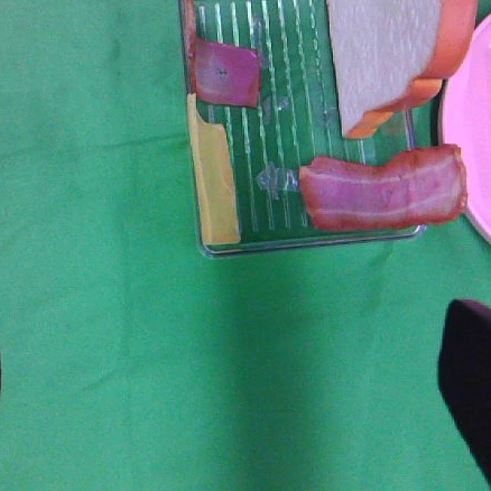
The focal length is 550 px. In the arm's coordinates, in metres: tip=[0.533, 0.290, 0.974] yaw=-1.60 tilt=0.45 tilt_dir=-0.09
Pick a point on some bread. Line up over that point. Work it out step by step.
Bread: pixel (401, 8)
Where the gripper would land: (198, 277)
Offset right in the image ≈ 0.101 m
Offset up in the image ≈ 0.144 m
Image right, in the arm's axes = (cos(yaw), sin(yaw)) = (cos(-1.60), sin(-1.60)) = (-0.029, -1.000)
Image up, in the arm's axes = (-sin(yaw), cos(yaw)) = (1.000, -0.029)
Move = offset right × image right + offset up × image up = 0.101 × (-0.029, -1.000) + 0.144 × (1.000, -0.029) = (0.141, -0.105) m
New position = tip + move = (0.533, 0.290) + (0.141, -0.105) = (0.674, 0.185) m
Length of the move = √(0.141² + (-0.105)²) = 0.176 m
Already lined up (within 0.02 m)? 0.176 ≥ 0.02, so no
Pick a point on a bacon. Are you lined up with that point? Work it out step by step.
Bacon: pixel (418, 188)
Where the gripper would land: (198, 277)
Offset right in the image ≈ 0.125 m
Offset up in the image ≈ 0.056 m
Image right, in the arm's axes = (cos(yaw), sin(yaw)) = (cos(-1.60), sin(-1.60)) = (-0.029, -1.000)
Image up, in the arm's axes = (-sin(yaw), cos(yaw)) = (1.000, -0.029)
Move = offset right × image right + offset up × image up = 0.125 × (-0.029, -1.000) + 0.056 × (1.000, -0.029) = (0.052, -0.127) m
New position = tip + move = (0.533, 0.290) + (0.052, -0.127) = (0.585, 0.163) m
Length of the move = √(0.052² + (-0.127)²) = 0.137 m
Lined up (within 0.02 m)? 0.137 ≥ 0.02, so no
